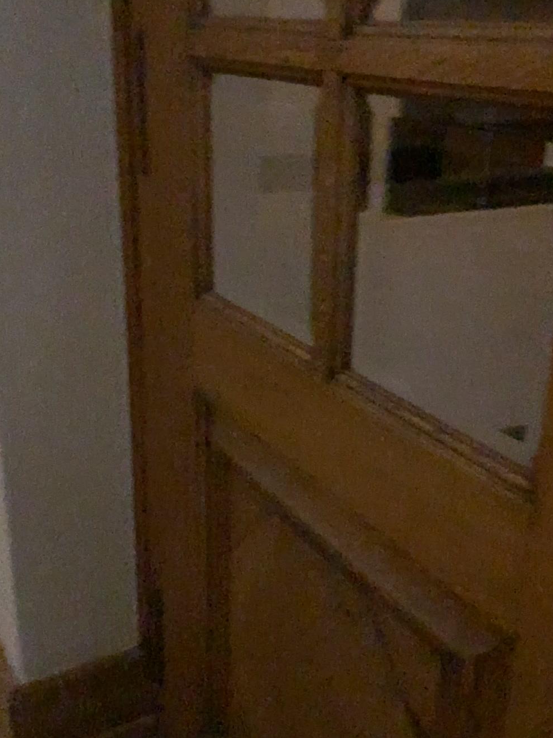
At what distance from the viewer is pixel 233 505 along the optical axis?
4.51 feet

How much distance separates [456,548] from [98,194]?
3.10ft

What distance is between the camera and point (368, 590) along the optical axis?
1056 millimetres

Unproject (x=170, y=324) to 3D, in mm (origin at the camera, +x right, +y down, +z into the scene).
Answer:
(-175, -72, 1476)

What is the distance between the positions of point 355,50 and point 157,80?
0.52m

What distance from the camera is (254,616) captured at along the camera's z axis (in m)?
1.37

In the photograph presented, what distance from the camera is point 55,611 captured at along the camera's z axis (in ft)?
5.80

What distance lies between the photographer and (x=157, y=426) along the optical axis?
1606 mm

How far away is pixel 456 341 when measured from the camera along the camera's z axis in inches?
108

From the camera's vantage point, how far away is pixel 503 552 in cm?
82

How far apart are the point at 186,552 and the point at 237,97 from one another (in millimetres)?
824

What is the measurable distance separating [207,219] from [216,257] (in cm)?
31

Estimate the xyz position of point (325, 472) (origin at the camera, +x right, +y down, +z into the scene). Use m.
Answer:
(0.06, 0.13, 1.09)

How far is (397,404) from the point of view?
0.98 meters

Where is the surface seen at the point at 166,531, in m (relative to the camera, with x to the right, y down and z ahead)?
(-0.20, 0.30, 1.64)

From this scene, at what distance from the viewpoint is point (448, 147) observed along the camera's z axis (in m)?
2.55

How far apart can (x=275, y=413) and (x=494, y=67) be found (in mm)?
570
